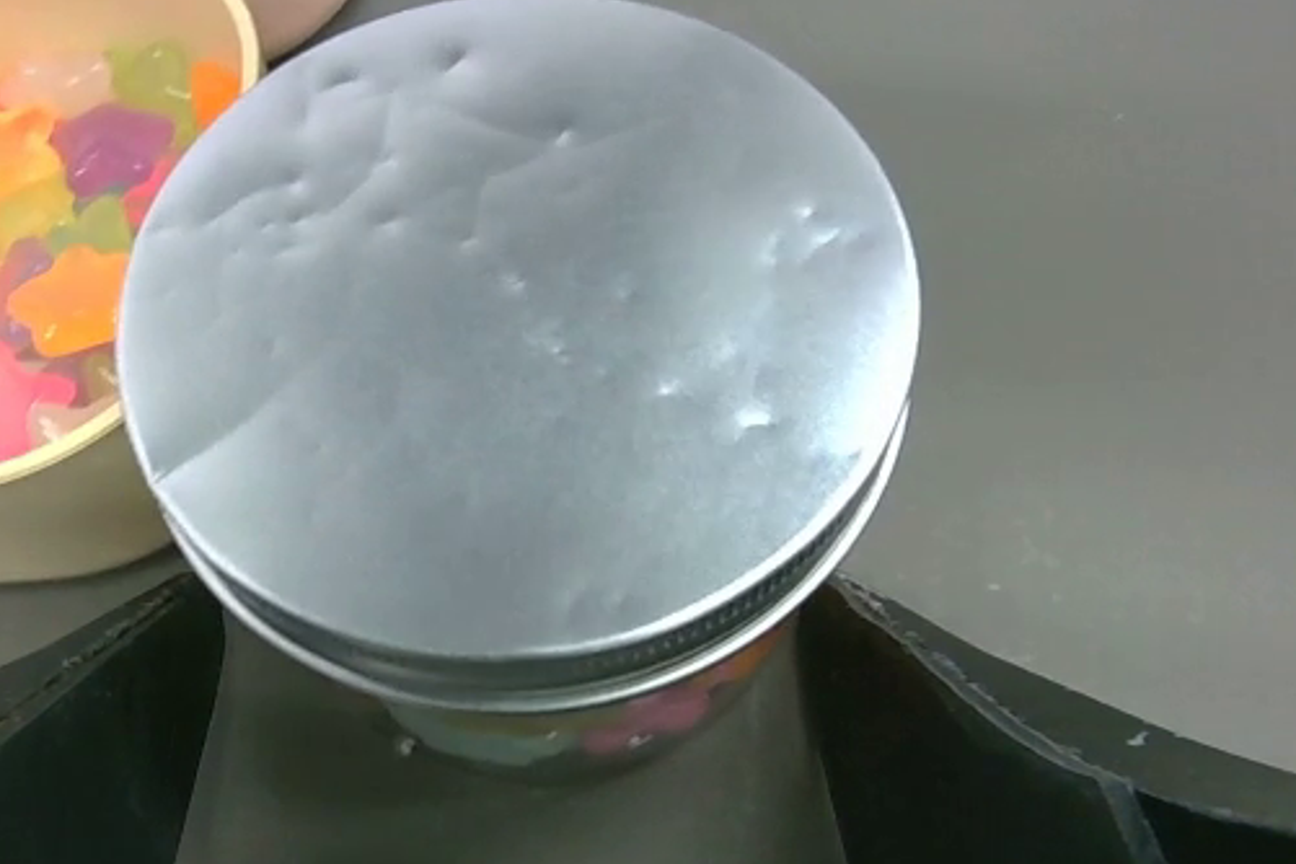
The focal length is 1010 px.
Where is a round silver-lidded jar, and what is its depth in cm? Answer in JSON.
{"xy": [518, 324], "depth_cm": 9.6}
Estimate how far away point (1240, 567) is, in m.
0.15
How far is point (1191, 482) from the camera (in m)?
0.15
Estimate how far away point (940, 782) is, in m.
0.10
